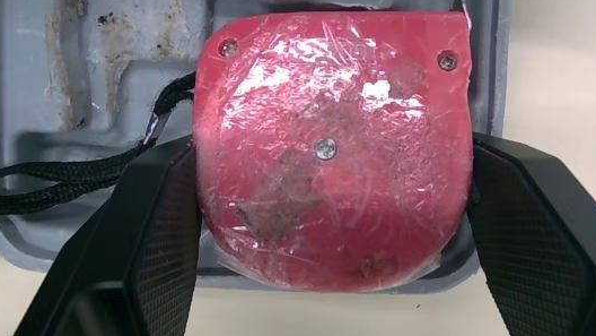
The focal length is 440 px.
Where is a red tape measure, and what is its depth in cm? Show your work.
Pixel: (331, 161)
Edge pixels: (332, 13), (332, 291)
Size in the image = 291 - 13 = 278 px
Actual size: about 5.6 cm
Distance = focal length * actual size / size in the image = 440 * 5.6 / 278 = 8.9 cm
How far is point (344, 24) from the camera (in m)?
0.090
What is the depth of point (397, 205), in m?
0.086
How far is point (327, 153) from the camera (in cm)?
8.7
